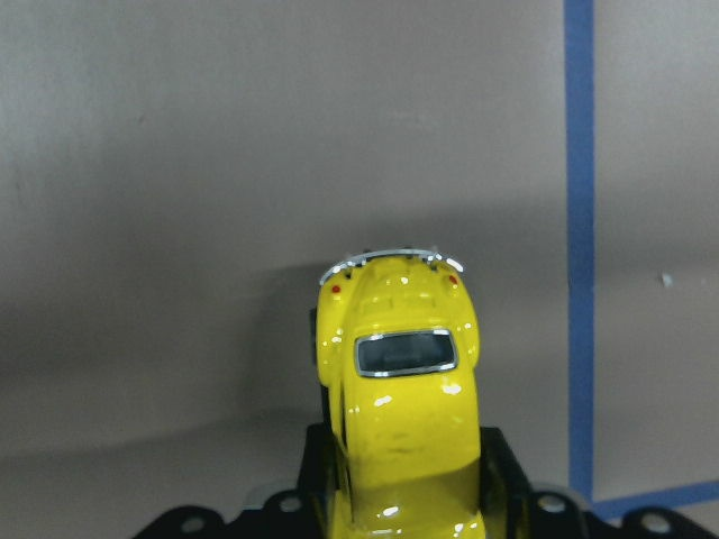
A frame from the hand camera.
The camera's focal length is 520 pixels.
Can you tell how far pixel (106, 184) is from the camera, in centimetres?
The camera is 16 centimetres from pixel (106, 184).

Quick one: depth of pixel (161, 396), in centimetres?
Maybe 18 centimetres.

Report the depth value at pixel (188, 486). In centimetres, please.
I'd say 19 centimetres.

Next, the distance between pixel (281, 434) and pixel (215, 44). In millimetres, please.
Somewhere around 130 millimetres.

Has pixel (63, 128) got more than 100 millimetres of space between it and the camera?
Yep.

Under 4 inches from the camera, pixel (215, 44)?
Nope.

